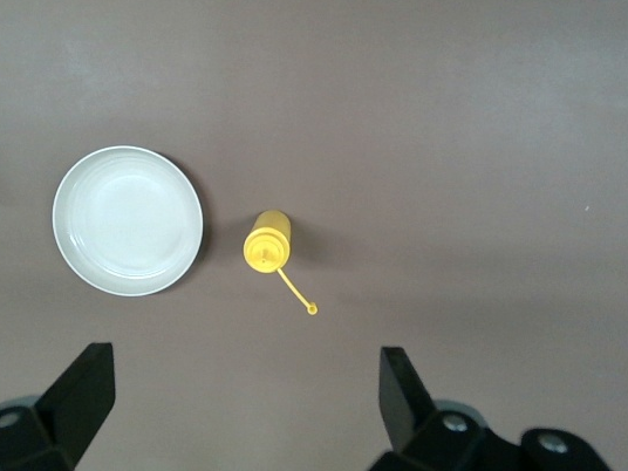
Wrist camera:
Let's figure out how wide the cream-white plate is. Answer in cm. 19.6 cm
distance camera the cream-white plate
Answer in cm. 60.3 cm
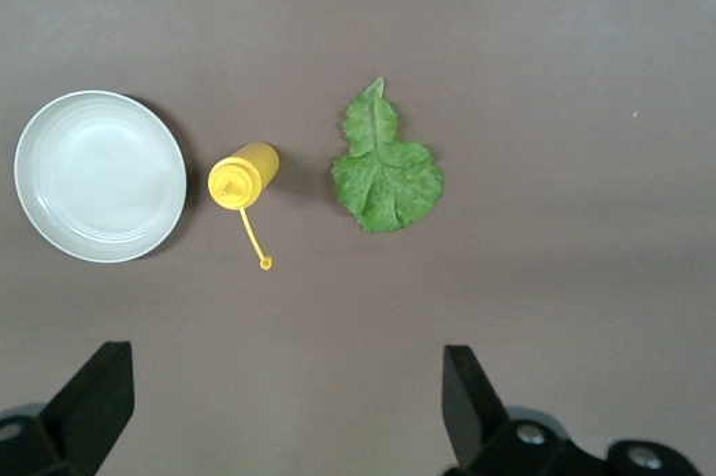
Let's figure out how wide the cream plate is. Answer in cm. 19.5 cm
distance camera the leaf
Answer in cm. 58.5 cm
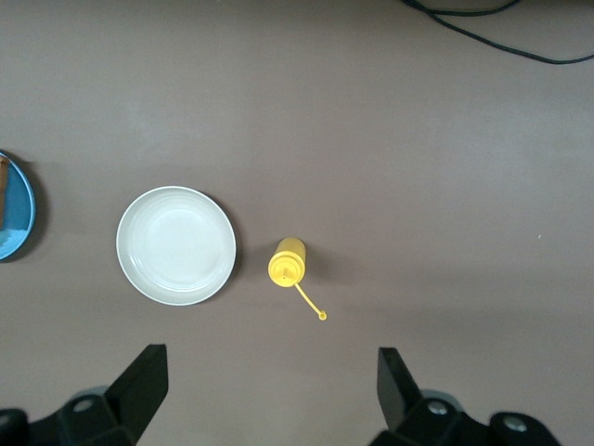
distance camera the yellow squeeze bottle
Answer in cm. 44.9 cm
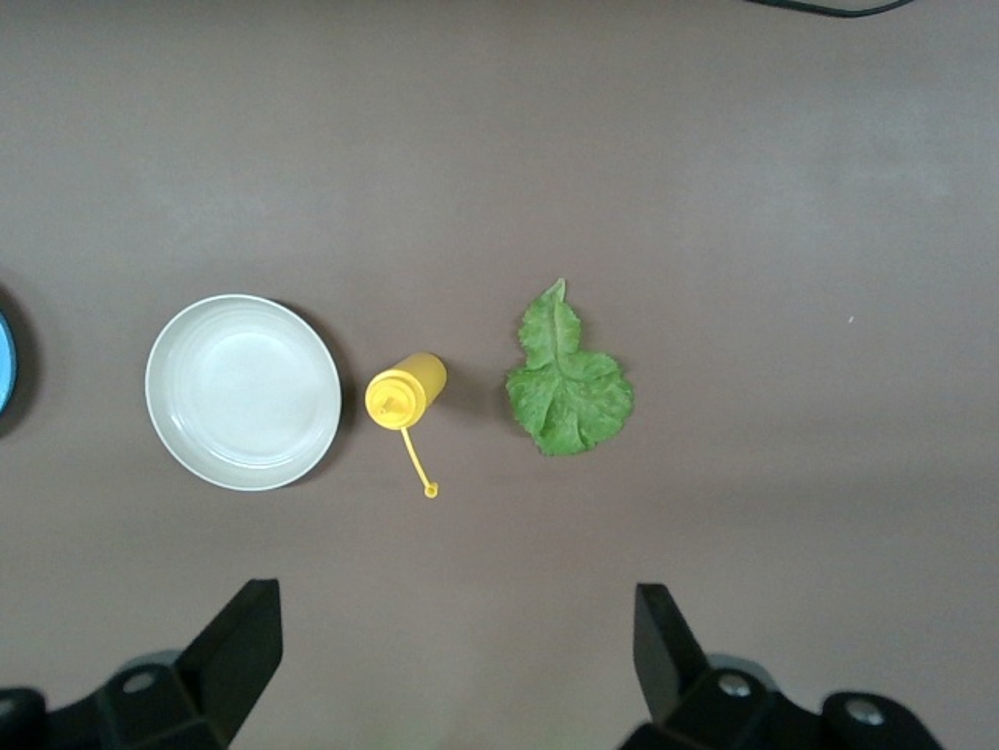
distance camera the cream plate
Answer in cm. 61.1 cm
